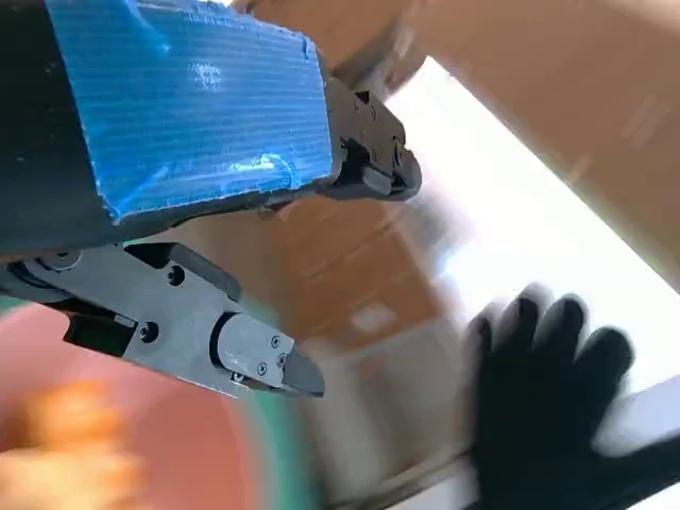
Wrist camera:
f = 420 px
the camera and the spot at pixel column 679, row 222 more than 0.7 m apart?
yes
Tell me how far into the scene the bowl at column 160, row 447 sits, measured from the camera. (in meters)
approximately 0.312 m
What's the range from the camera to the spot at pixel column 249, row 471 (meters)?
approximately 0.306 m
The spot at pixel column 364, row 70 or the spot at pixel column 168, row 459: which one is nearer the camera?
the spot at pixel column 168, row 459
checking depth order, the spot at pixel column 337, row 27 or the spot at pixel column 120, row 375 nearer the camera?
the spot at pixel column 120, row 375
